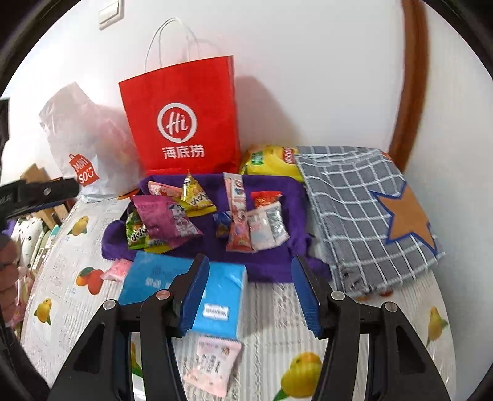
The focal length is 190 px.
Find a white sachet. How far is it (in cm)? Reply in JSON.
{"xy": [267, 226], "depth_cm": 29.6}
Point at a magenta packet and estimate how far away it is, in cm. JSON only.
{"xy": [163, 218], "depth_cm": 25.9}
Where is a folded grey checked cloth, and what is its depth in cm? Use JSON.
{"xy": [354, 216], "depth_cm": 30.2}
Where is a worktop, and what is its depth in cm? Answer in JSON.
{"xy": [277, 308], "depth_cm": 22.5}
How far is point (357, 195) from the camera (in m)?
0.339
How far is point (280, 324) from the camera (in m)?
0.209
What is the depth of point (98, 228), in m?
0.327
